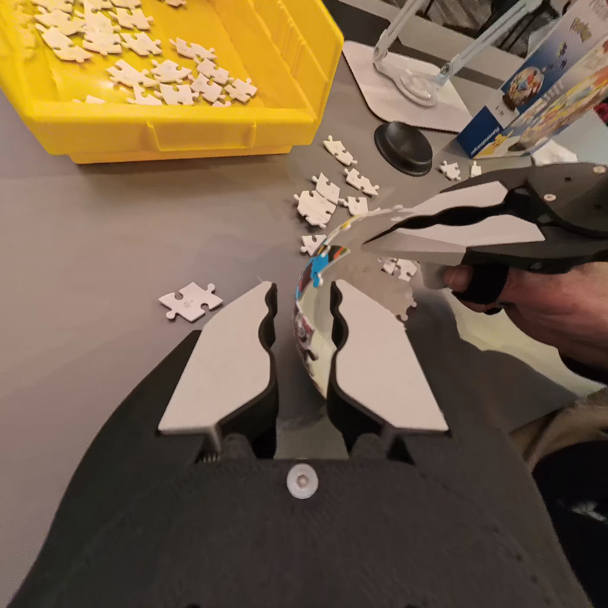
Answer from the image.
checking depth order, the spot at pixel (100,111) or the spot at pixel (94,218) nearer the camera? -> the spot at pixel (100,111)
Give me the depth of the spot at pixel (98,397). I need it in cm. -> approximately 15.3 cm
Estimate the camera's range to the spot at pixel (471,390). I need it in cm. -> approximately 24.1 cm
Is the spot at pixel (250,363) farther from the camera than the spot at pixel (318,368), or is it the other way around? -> the spot at pixel (318,368)
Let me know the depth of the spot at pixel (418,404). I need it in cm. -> approximately 6.7 cm
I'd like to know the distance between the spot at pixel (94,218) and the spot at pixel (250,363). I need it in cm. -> approximately 19.4 cm
